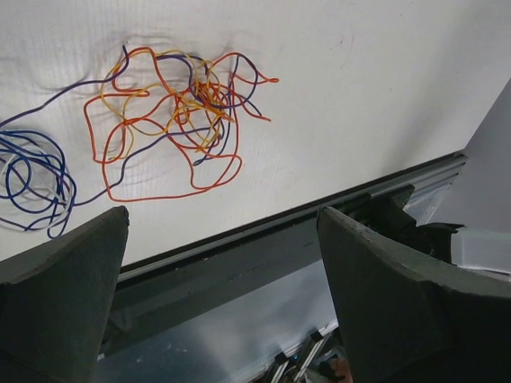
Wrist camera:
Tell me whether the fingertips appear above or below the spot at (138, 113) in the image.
Below.

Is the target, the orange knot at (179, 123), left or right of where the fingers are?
Left!

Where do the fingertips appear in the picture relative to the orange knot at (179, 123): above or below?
Below.

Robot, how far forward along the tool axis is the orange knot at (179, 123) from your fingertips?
142mm.

